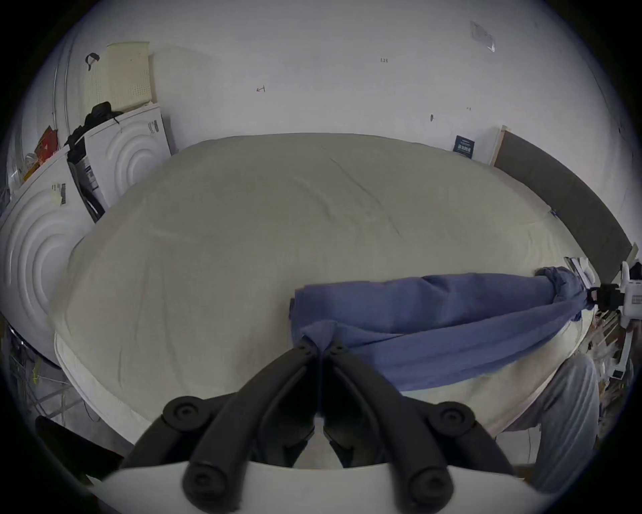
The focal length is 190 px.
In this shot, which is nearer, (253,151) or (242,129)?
(253,151)

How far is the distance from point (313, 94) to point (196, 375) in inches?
44.99

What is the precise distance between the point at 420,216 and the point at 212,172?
0.546 metres

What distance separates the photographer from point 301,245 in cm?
25.2

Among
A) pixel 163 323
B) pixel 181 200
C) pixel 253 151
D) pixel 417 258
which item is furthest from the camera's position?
pixel 253 151

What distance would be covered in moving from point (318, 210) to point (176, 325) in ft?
0.870

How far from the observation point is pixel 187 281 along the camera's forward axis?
0.676 feet

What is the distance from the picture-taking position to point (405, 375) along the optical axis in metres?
0.136

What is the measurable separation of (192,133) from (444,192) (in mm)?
1320

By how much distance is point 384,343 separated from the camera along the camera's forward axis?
146mm

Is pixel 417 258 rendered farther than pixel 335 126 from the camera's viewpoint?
No

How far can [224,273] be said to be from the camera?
217 mm

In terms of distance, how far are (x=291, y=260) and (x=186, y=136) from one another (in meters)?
1.248

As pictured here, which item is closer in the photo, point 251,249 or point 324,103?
point 251,249

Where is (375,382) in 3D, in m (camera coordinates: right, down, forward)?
(0.022, 0.050, 0.064)

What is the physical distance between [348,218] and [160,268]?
306mm

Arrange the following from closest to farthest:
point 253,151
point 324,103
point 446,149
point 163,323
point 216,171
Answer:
point 163,323, point 216,171, point 253,151, point 324,103, point 446,149

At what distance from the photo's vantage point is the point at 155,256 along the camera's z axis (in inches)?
9.03

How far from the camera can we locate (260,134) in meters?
0.881

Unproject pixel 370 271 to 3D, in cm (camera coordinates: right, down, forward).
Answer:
(6.0, 1.7, 22.5)

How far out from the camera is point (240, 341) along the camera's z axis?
165mm

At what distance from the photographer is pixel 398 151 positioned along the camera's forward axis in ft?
2.098

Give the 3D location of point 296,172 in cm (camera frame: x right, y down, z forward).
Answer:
(-6.0, -20.6, 42.4)
